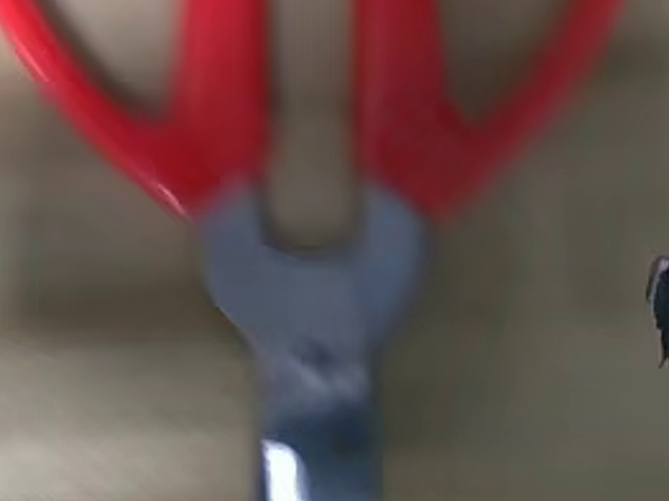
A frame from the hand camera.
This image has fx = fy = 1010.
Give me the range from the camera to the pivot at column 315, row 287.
The camera is 11.9 cm from the pivot at column 315, row 287.
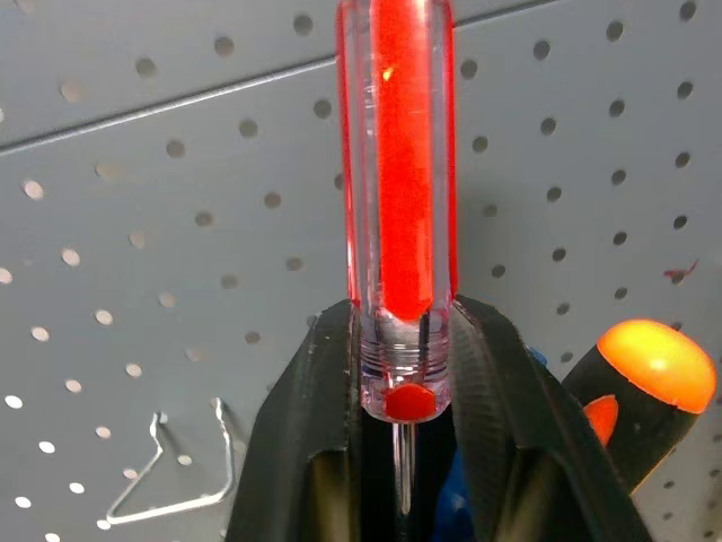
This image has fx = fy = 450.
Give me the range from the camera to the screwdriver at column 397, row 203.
The camera is 8.4 cm from the screwdriver at column 397, row 203.
